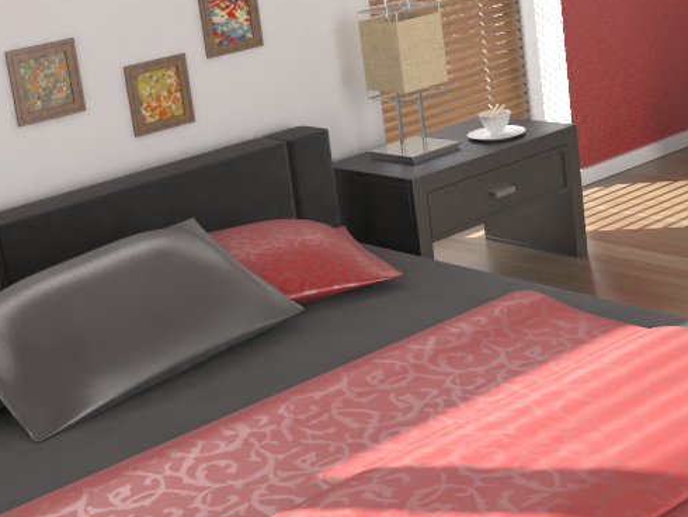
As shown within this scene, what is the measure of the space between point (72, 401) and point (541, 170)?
190cm

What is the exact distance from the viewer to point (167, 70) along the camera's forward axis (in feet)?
11.4

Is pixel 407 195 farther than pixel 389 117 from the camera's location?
No

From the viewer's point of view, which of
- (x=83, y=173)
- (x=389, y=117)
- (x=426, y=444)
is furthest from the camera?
(x=389, y=117)

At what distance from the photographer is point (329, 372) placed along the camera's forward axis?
2467mm

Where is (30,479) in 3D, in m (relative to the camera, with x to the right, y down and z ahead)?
(-0.57, 0.40, 2.25)

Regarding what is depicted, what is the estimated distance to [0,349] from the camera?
2515 mm

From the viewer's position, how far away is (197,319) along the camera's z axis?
2.66 metres

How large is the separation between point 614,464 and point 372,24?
2.01 metres

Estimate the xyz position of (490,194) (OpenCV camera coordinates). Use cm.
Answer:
(43, -19, 374)

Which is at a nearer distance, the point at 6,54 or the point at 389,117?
the point at 6,54

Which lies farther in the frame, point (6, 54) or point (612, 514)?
point (6, 54)

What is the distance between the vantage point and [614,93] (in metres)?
4.88

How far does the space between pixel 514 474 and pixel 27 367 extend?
104 centimetres

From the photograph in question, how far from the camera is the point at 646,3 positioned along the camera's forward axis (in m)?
4.92

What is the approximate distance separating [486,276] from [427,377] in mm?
658

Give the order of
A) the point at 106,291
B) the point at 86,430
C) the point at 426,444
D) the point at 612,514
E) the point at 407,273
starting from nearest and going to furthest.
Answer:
the point at 612,514 → the point at 426,444 → the point at 86,430 → the point at 106,291 → the point at 407,273

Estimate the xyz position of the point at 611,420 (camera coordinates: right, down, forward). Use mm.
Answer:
(434, 262, 2108)

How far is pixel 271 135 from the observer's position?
363 cm

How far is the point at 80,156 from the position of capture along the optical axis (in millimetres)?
3333

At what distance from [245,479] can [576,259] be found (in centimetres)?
215

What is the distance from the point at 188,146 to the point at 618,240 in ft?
4.85

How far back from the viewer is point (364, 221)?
374 cm
